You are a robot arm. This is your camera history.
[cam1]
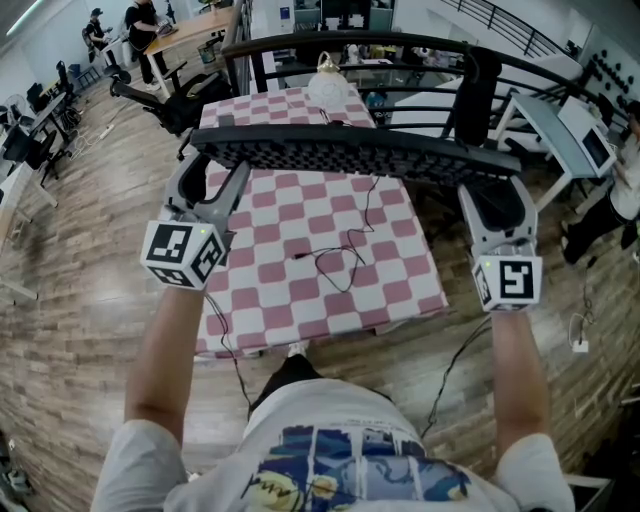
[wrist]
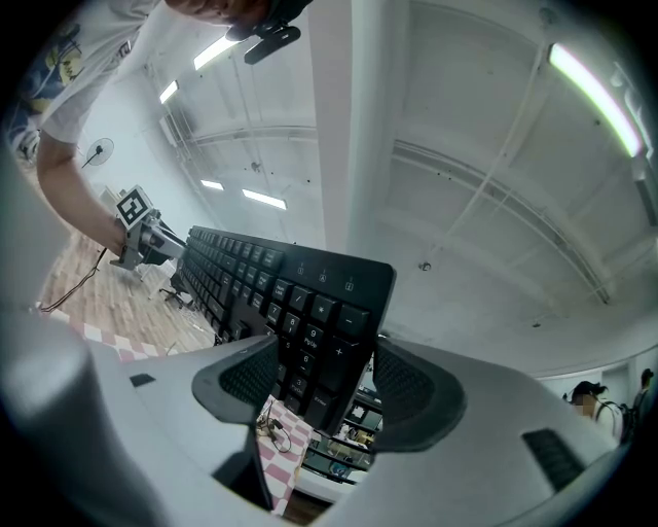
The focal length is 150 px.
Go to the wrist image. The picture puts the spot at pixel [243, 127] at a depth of 2.2 m.
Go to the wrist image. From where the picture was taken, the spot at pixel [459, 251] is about 2.3 m away.
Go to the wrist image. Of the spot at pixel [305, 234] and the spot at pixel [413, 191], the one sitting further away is the spot at pixel [305, 234].
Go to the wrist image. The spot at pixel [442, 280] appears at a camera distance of 3.1 m.
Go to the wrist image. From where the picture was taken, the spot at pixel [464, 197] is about 1.6 m away.
